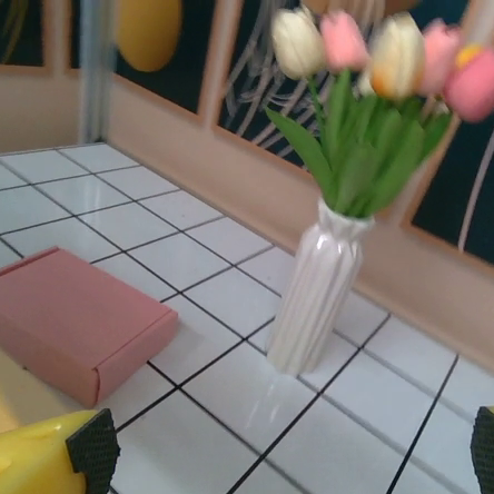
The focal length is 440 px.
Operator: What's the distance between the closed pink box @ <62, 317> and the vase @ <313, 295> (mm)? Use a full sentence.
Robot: Taking depth into account, the closed pink box @ <62, 317> and the vase @ <313, 295> are 218 mm apart.
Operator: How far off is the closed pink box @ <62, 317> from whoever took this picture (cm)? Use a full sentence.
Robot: Measured from the camera, the closed pink box @ <62, 317> is 37.6 cm away.
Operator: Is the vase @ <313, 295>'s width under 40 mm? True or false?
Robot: False.
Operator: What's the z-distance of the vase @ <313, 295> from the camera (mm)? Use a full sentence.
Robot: From the lens, the vase @ <313, 295> is about 397 mm away.
